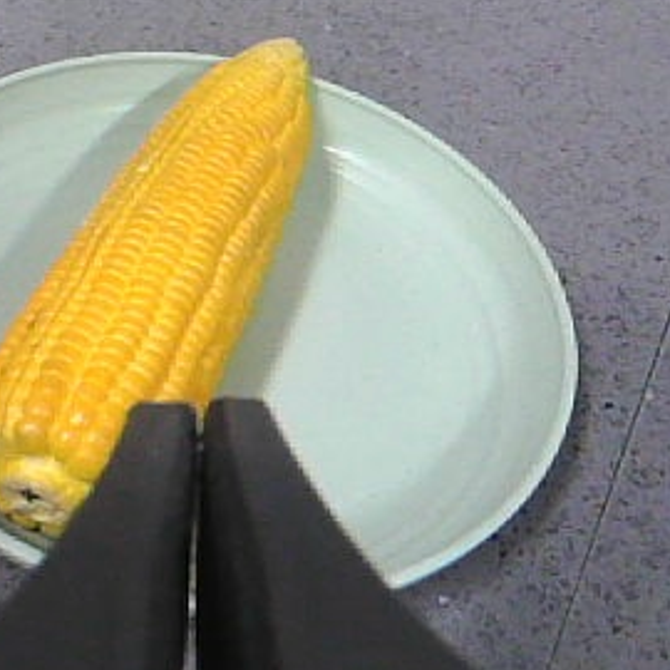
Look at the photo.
Straight-line distance, the white plate at pixel (410, 353) to the corn cob at pixel (140, 311): 7.7 centimeters.
Measured across, the corn cob comes to 4.8 centimeters.
